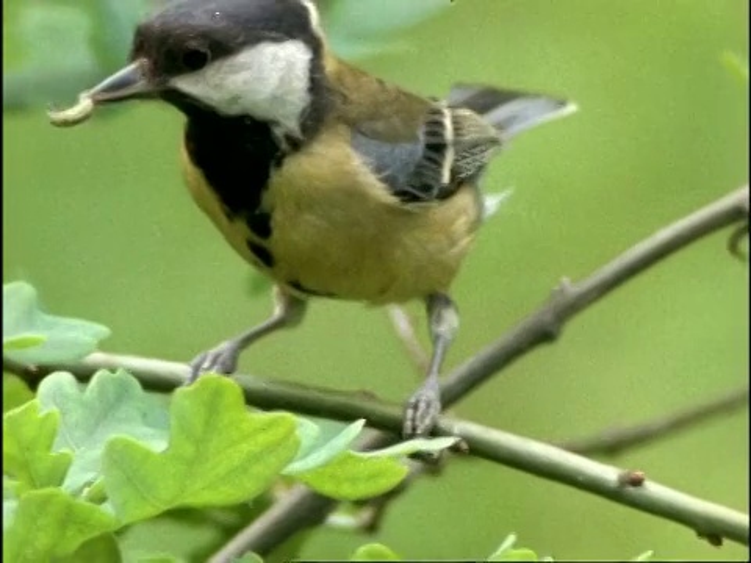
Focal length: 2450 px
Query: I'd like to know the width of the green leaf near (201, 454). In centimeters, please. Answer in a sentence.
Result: The width across the green leaf near (201, 454) works out to 2.3 cm.
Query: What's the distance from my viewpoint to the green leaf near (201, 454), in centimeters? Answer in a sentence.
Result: The green leaf near (201, 454) has a depth from the camera of 45.6 cm.
